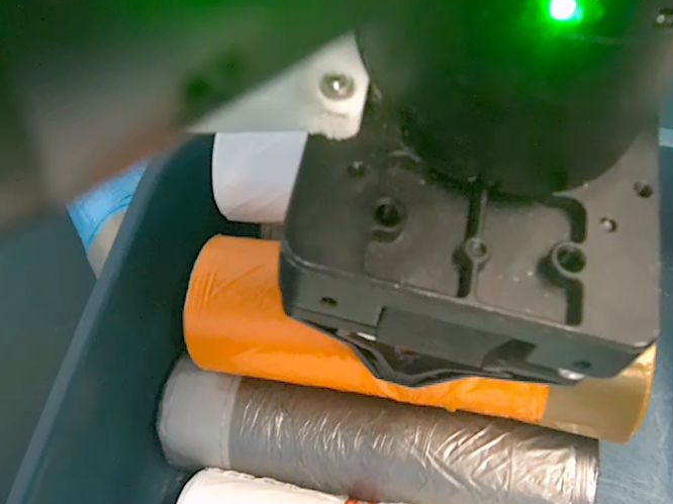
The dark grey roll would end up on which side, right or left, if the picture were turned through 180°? Left.
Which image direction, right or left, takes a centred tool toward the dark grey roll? Right.
